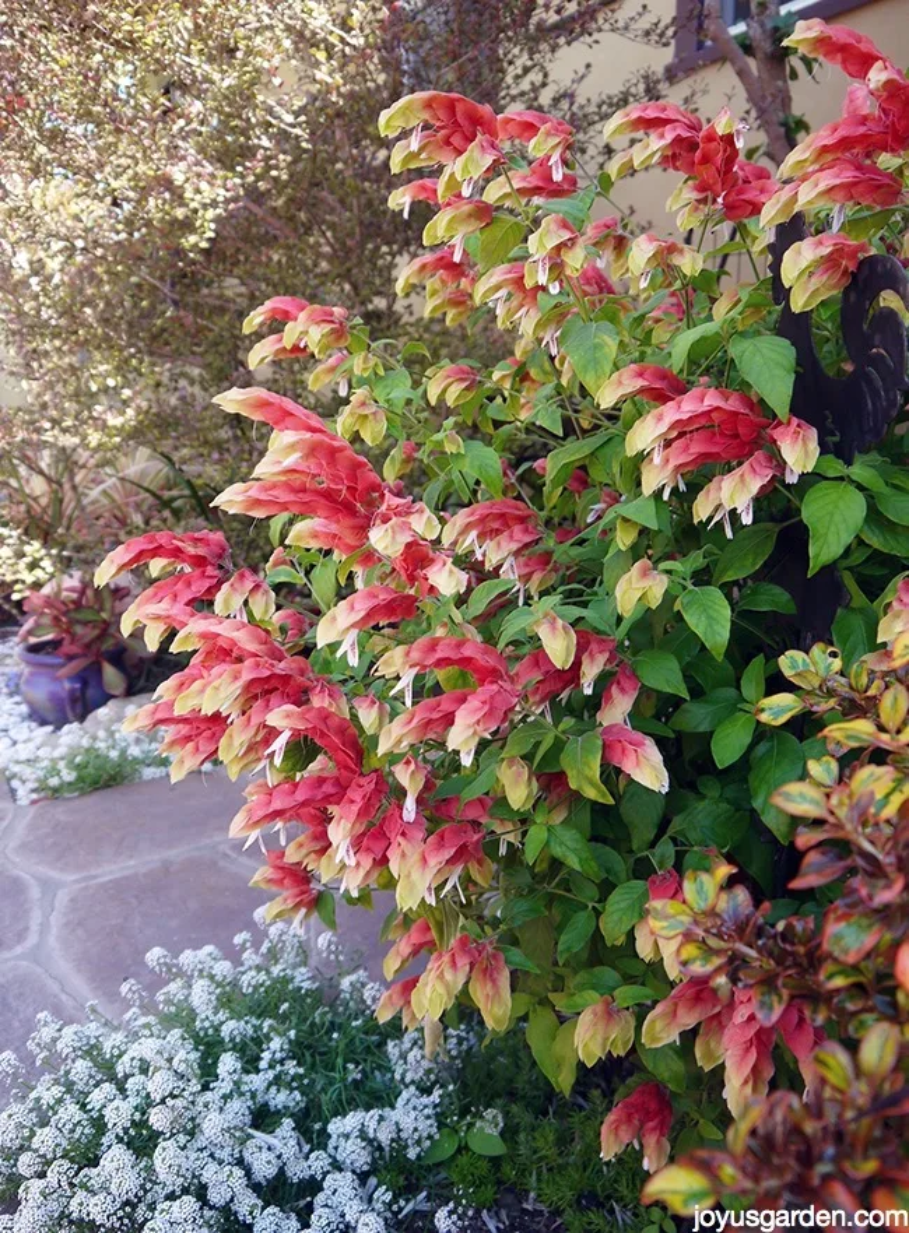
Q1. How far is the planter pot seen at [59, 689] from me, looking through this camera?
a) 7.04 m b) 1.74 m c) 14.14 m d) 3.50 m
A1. d) 3.50 m

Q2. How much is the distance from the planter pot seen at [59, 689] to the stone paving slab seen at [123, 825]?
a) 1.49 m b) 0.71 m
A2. b) 0.71 m

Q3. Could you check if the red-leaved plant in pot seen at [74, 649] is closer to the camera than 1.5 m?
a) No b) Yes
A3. a) No

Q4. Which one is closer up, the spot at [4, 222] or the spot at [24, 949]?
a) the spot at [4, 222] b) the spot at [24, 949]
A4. b) the spot at [24, 949]

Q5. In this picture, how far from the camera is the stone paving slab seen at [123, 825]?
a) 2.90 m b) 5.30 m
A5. a) 2.90 m

